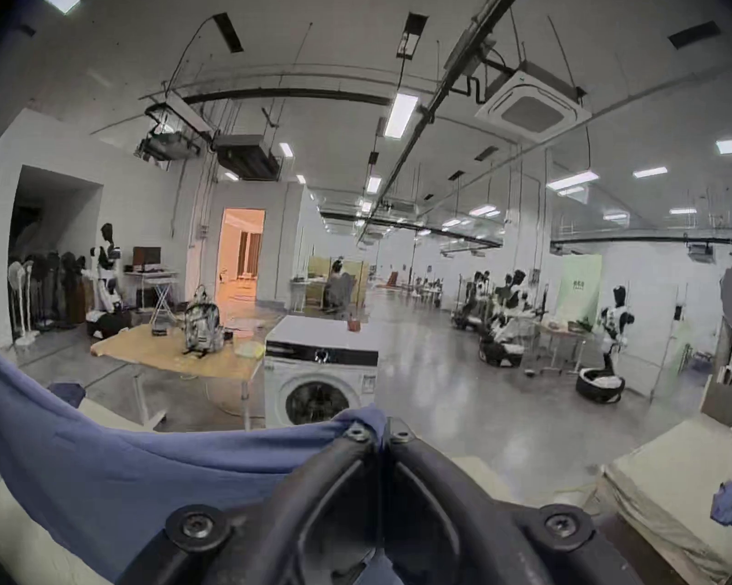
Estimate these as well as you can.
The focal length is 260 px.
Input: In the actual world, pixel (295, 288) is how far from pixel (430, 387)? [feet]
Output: 14.0
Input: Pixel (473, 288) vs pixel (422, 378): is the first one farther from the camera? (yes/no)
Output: Yes
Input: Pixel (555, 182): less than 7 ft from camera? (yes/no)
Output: No
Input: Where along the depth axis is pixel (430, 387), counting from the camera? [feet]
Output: 9.4
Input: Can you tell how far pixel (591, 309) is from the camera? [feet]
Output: 10.6
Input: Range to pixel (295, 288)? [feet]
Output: 20.1
